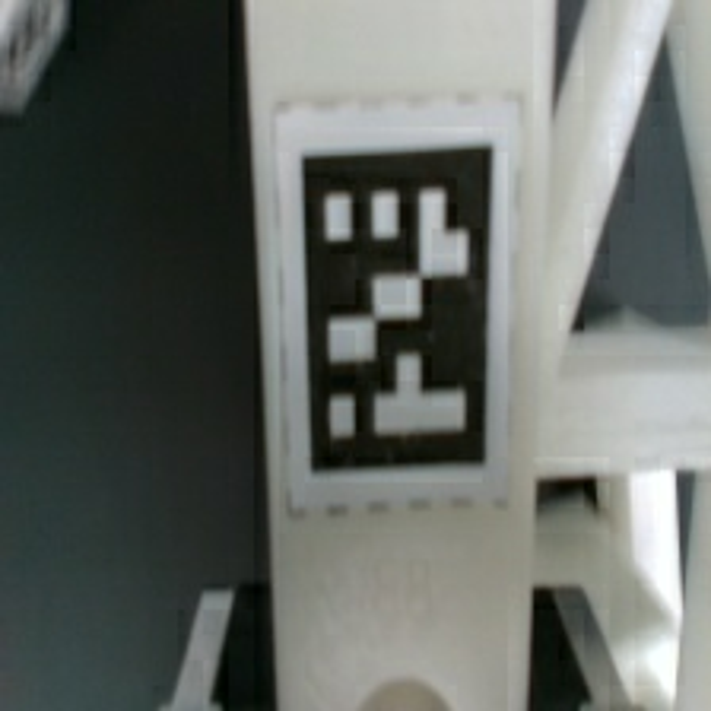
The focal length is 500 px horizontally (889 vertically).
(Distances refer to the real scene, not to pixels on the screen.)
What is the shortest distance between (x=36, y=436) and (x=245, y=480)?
0.301 ft

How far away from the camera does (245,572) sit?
238 millimetres

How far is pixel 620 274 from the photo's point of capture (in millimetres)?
226

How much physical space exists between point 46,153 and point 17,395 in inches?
2.42

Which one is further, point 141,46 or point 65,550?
point 65,550

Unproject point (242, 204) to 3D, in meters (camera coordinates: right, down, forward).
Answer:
(-0.050, -0.035, 0.215)

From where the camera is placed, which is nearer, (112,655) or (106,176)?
(106,176)

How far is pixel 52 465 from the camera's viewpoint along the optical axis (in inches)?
8.85

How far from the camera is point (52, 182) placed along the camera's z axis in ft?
0.682

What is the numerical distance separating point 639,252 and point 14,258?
0.889 feet

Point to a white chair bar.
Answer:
[382, 80]

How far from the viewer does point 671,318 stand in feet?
0.754

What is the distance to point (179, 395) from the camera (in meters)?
0.224

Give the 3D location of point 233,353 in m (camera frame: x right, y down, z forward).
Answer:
(-0.057, 0.001, 0.224)

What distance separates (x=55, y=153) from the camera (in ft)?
0.678

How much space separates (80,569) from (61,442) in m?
0.035

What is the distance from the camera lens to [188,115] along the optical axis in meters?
0.208

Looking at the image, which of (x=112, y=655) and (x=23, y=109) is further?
(x=112, y=655)
